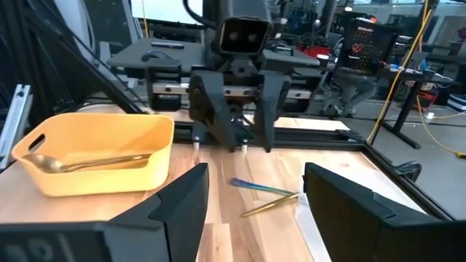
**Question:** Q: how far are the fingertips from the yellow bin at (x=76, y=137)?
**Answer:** 42.7 centimeters in a straight line.

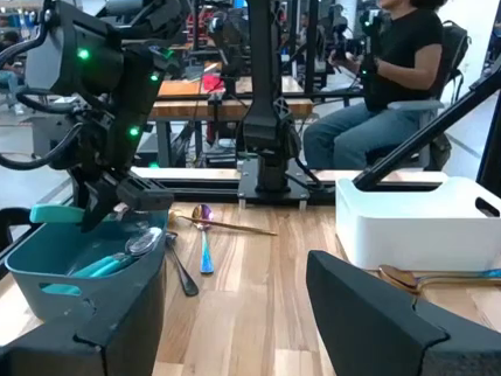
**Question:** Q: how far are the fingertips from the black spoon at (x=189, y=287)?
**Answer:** 38.1 centimeters in a straight line.

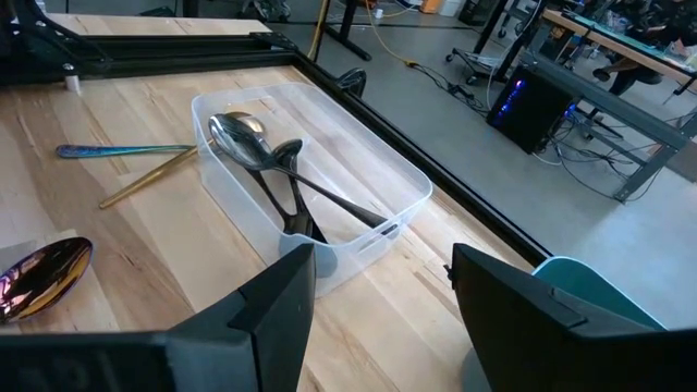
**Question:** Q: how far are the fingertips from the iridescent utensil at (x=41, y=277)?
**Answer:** 23.6 centimeters in a straight line.

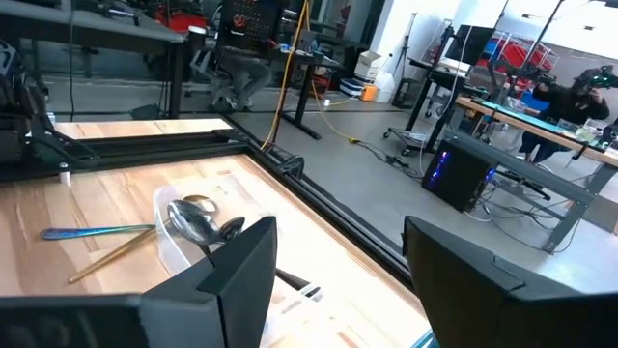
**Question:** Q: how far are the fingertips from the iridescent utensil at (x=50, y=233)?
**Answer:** 39.8 centimeters in a straight line.

